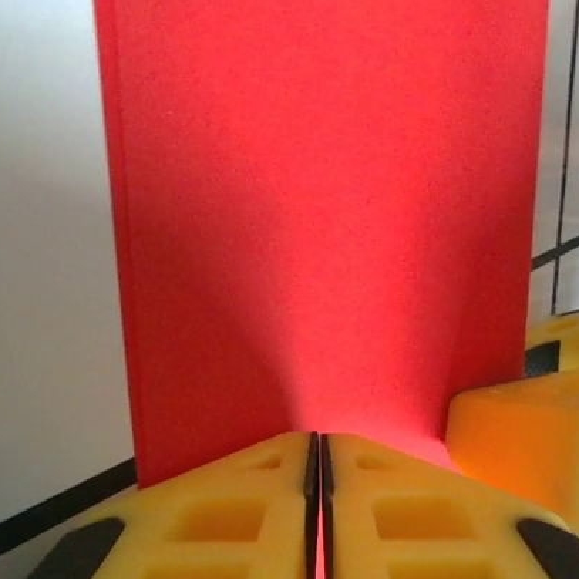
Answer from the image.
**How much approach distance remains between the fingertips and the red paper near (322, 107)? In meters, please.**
approximately 0.021 m

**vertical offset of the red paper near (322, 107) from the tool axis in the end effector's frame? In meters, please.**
up 0.053 m

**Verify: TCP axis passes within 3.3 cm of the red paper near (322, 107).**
nope

